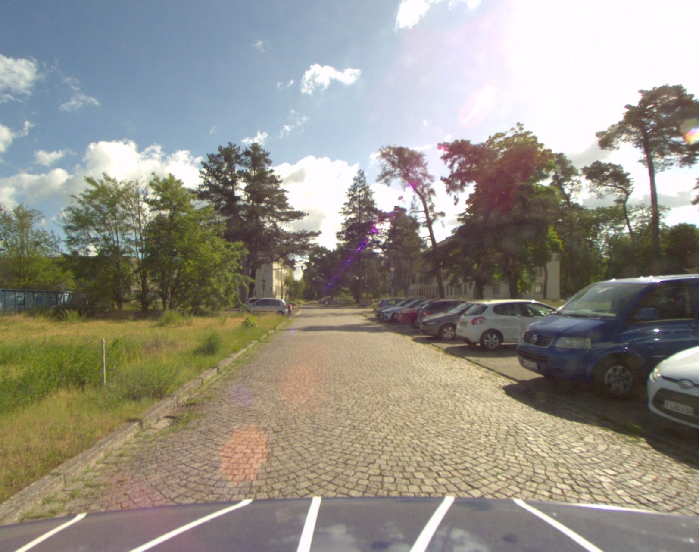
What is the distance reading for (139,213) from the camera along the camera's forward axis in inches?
1070

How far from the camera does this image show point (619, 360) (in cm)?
631

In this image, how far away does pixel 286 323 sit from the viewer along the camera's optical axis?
24626 mm

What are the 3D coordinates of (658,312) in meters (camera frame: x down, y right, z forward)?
(0.68, 5.56, 7.62)

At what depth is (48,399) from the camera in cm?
494

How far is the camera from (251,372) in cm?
871

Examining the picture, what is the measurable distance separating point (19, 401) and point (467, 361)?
9.88m

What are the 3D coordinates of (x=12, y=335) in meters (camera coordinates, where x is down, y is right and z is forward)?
(2.39, -13.60, 14.53)

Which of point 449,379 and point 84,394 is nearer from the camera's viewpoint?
point 84,394

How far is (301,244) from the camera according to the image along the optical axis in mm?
47299

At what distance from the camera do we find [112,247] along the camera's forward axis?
2484 centimetres

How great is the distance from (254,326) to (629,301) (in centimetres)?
1275

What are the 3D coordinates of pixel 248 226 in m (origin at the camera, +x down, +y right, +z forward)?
(-6.58, -14.01, 52.63)

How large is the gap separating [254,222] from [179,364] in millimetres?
41369

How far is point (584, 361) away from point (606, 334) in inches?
25.7

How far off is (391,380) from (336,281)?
63792 mm

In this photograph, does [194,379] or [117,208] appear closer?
[194,379]

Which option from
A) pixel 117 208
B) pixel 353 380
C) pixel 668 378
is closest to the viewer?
pixel 668 378

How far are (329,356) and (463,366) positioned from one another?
360 centimetres

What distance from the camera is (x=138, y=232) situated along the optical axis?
2688 centimetres

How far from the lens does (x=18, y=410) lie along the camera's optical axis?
13.4ft

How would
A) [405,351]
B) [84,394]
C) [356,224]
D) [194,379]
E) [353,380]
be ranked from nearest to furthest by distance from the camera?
[84,394], [194,379], [353,380], [405,351], [356,224]
